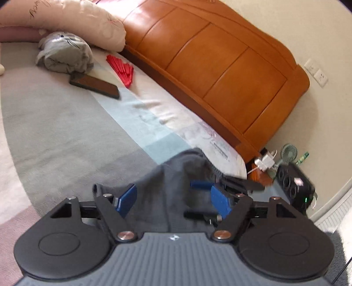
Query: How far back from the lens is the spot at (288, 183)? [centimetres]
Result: Approximately 19.9 centimetres
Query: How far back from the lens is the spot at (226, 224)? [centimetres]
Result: Approximately 6.9 centimetres
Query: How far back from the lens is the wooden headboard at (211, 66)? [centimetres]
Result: Approximately 72.4 centimetres
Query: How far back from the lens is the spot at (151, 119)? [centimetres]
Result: Approximately 46.3 centimetres
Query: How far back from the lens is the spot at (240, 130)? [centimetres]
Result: Approximately 73.3 centimetres
